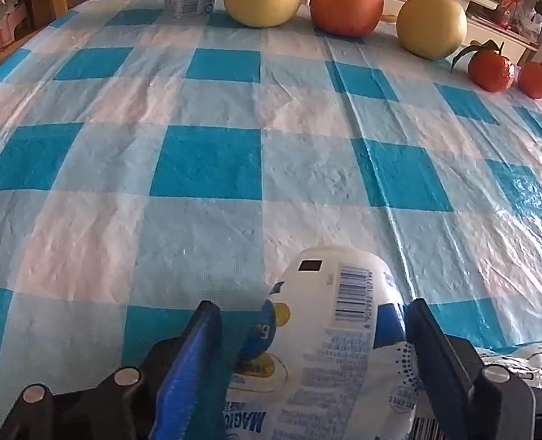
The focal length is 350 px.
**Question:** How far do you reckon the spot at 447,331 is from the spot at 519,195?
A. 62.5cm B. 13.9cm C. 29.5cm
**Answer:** B

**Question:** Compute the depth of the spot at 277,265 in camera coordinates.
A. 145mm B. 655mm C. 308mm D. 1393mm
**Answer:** A

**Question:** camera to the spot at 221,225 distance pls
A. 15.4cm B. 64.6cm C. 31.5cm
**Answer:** A

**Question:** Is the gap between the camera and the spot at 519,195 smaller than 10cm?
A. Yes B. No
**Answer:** B

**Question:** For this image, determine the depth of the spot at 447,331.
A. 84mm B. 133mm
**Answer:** B

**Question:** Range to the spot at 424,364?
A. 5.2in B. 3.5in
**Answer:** B

